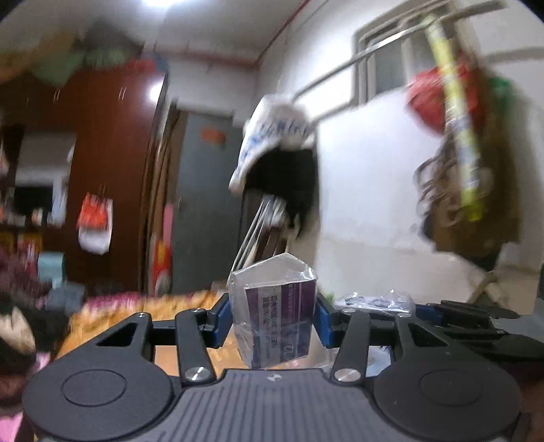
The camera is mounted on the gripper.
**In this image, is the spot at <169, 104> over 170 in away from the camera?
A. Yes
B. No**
B. No

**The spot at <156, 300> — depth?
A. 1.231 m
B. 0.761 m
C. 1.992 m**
A. 1.231 m

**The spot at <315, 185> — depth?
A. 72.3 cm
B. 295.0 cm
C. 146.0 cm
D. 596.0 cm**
C. 146.0 cm

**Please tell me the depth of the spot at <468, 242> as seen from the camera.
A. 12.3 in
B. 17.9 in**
B. 17.9 in

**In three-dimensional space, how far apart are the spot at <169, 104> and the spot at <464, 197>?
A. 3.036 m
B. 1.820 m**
A. 3.036 m

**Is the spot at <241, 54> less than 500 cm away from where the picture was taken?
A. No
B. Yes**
B. Yes

